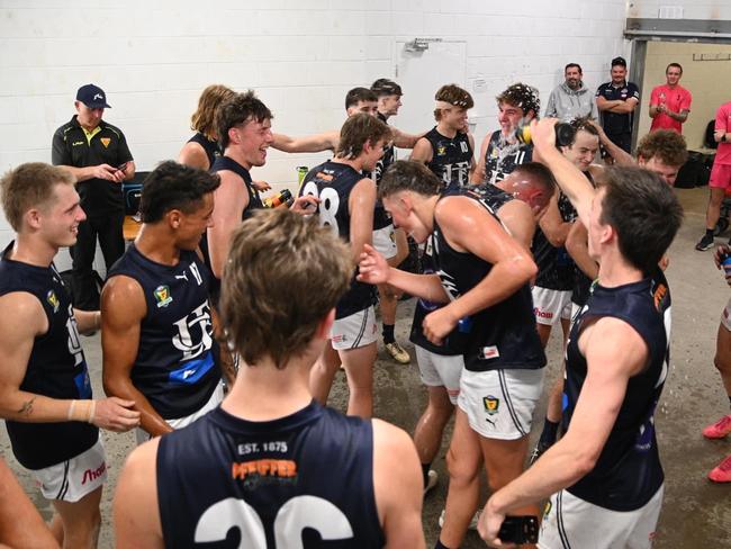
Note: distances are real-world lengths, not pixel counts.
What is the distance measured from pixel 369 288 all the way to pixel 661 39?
7684mm

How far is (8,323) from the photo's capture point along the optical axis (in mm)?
2018

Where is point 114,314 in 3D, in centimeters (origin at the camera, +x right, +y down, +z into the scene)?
(-88, 14, 218)

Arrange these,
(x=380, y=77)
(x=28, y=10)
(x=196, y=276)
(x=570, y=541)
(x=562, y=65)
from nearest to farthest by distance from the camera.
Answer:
(x=570, y=541)
(x=196, y=276)
(x=28, y=10)
(x=380, y=77)
(x=562, y=65)

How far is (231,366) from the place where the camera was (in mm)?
3062

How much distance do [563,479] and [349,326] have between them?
6.20 ft

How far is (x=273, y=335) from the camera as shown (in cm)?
118

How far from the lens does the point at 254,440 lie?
3.92 ft

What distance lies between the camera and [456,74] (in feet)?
24.5

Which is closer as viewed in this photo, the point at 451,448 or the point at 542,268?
the point at 451,448

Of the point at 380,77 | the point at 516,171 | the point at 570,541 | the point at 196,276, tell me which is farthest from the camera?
the point at 380,77

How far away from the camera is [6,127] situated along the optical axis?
17.4 feet

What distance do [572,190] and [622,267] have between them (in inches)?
24.9

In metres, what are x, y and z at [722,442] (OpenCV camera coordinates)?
(2.12, 1.00, 3.70)

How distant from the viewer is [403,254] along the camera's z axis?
5133 mm

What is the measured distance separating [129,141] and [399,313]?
298cm

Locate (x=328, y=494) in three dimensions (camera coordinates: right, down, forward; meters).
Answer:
(-0.07, 0.43, 1.21)

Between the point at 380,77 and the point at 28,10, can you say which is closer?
the point at 28,10

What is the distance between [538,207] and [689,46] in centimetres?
934

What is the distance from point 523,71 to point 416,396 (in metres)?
5.54

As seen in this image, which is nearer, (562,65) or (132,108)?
(132,108)

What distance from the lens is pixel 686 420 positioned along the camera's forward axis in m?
3.93

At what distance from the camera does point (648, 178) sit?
1.86 meters
